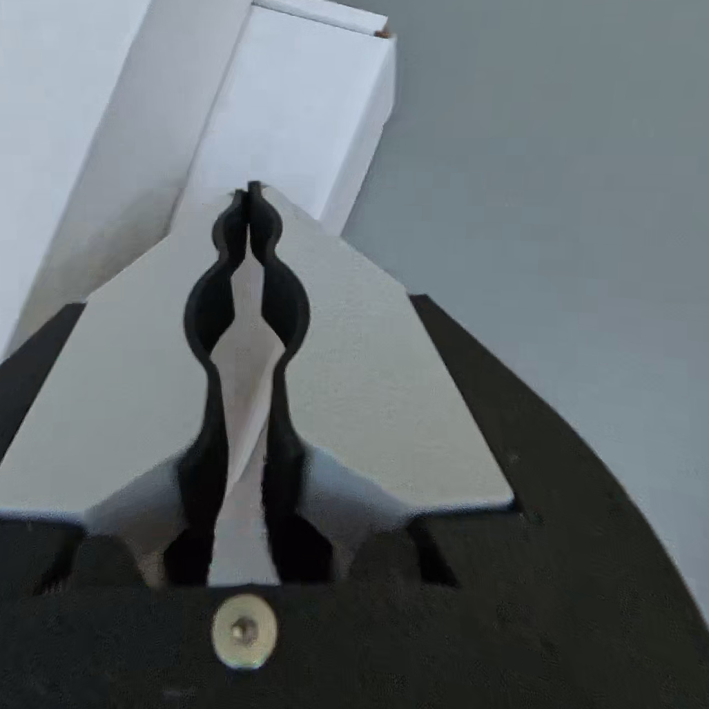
Q: If you measured straight from the surface at x=620, y=538 to the surface at x=277, y=508 with a ruler, what would you get? (Unit: centimeters) No need to be exact.
A: 15 cm.
Q: In this picture, how far from the camera is the surface at x=342, y=397? (Unit: centimeters) No need to be exact.
A: 8 cm.
Q: How far is the surface at x=90, y=178 from where the picture was taken? (Unit: centimeters) No need to be exact.
A: 11 cm.
Q: Please compare the surface at x=230, y=596 and the surface at x=211, y=82 and say which is nearer to the camera.
A: The surface at x=230, y=596.
Q: Depth estimate for the surface at x=695, y=440, please. (Unit: centimeters) No need to be exact.
A: 21 cm.
Q: How much distance separates the camera from the surface at x=620, y=538? (Unit: centimeters) No need to be exact.
A: 7 cm.
Q: Quick one: depth of the surface at x=277, y=508? (Unit: centimeters) No need to be exact.
A: 20 cm.
